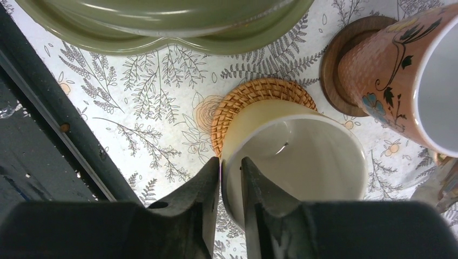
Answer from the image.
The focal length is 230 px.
The side-to-side move that centers the gripper on the dark wooden coaster seen at (358, 31) is 4.4 inches right.
From the fingertips, the distance to the woven coaster seen at (264, 88) comes to 3.5 inches.
The along-axis distance from the fingertips to the dark wooden coaster seen at (358, 31) works out to 4.6 inches.
